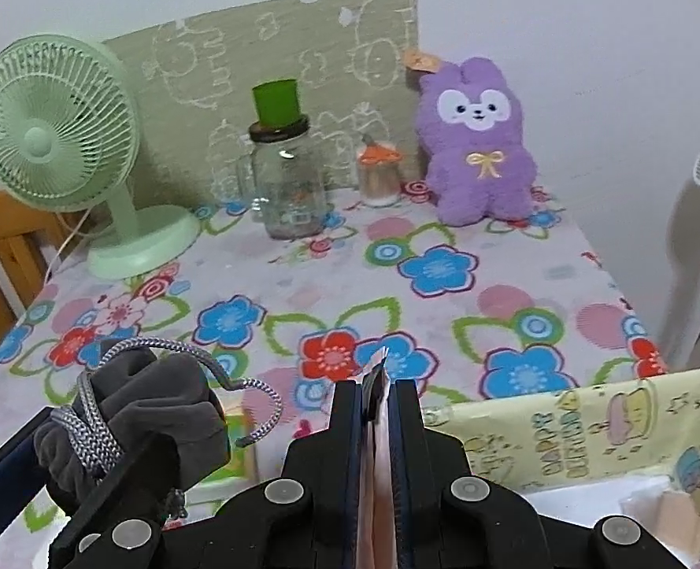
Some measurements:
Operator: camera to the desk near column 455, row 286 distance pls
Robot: about 47.4 cm
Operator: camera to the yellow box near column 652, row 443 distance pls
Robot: about 23.6 cm
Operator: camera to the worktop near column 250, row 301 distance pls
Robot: about 49.9 cm
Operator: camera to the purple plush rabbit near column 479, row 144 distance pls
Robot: about 53.7 cm
